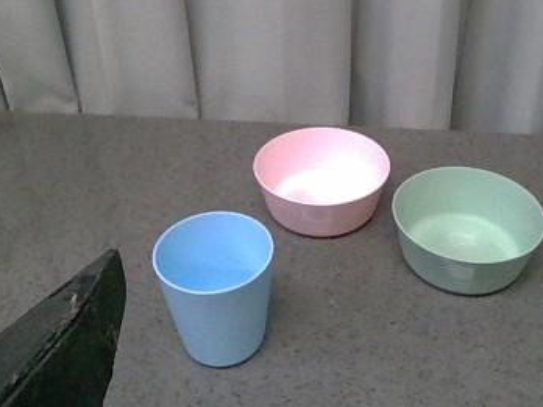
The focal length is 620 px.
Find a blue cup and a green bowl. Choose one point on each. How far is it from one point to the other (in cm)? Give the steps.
Blue cup: pixel (212, 259), depth: about 43.3 cm
Green bowl: pixel (473, 228), depth: about 53.4 cm
Offset across the image: about 20.7 cm
Depth offset = 53.4 - 43.3 = 10.1 cm
Straight-line distance = sqrt(offset across the image^2 + depth offset^2) = sqrt(20.7^2 + 10.1^2) = 23.0 cm
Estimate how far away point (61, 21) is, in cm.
67.4
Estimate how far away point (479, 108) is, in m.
0.71
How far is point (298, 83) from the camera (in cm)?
67.7
